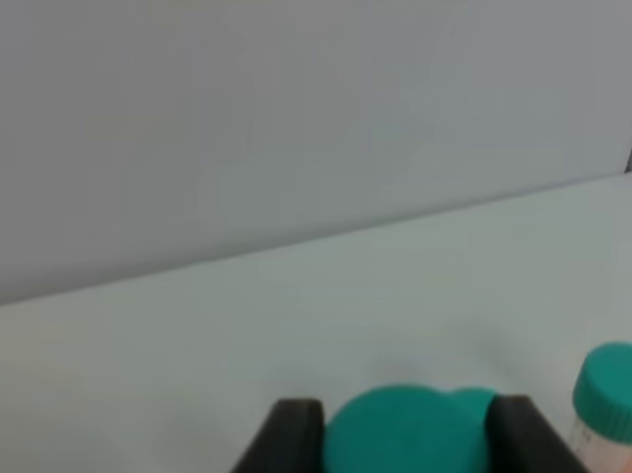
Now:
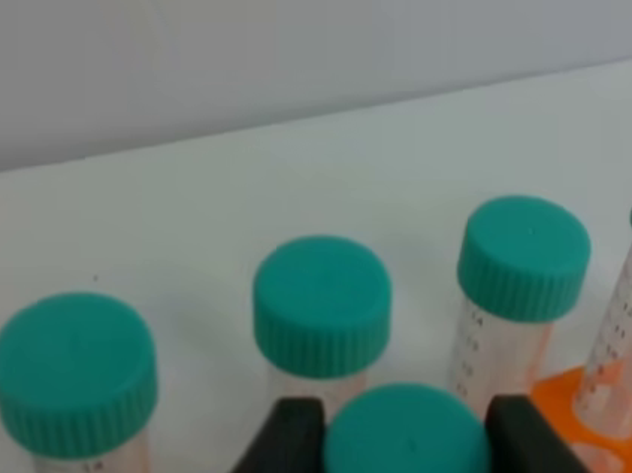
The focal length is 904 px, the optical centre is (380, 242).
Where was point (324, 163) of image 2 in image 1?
[325, 283]
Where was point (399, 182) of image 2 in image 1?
[394, 302]
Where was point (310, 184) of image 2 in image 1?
[311, 304]
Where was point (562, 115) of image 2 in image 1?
[545, 232]
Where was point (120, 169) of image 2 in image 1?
[139, 292]
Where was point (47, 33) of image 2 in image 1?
[76, 178]
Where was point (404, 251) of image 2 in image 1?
[396, 370]
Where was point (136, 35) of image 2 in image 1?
[156, 176]
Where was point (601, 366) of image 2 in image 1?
out of view
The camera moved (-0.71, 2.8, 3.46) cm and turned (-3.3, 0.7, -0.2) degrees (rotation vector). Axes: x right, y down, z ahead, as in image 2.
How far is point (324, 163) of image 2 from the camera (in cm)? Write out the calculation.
In image 1: (325, 283)
Lens distortion: small
With the camera's turn undone = (325, 283) rotated by (3.3, -0.7, 0.2) degrees = (314, 231)
Disparity in y = 231 - 163 = 68 px
Pixels from centre = 231 - 242 = -11 px
Depth = (focal length * move down - pixels from centre * move ahead) / disparity = (904 * 2.8 - (-11) * 3.46) / 68 = (2531.2 - (-38.06)) / 68 = 2569.26 / 68 = 37.8 cm
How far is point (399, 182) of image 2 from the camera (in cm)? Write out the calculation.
In image 1: (394, 302)
Lens distortion: small
With the camera's turn undone = (394, 302) rotated by (3.3, -0.7, 0.2) degrees = (383, 250)
Disparity in y = 250 - 182 = 68 px
Pixels from centre = 250 - 242 = 8 px
Depth = (focal length * move down - pixels from centre * move ahead) / disparity = (904 * 2.8 - 8 * 3.46) / 68 = (2531.2 - 27.68) / 68 = 2503.52 / 68 = 36.8 cm
